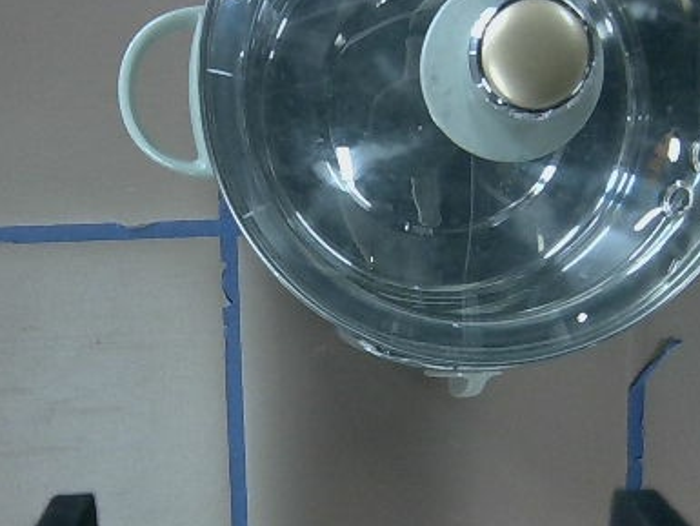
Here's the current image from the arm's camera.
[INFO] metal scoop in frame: no
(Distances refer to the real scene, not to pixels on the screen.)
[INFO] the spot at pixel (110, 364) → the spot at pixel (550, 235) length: 10.0 inches
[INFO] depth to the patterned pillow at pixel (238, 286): not in frame
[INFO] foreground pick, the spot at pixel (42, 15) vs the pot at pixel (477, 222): the pot at pixel (477, 222)
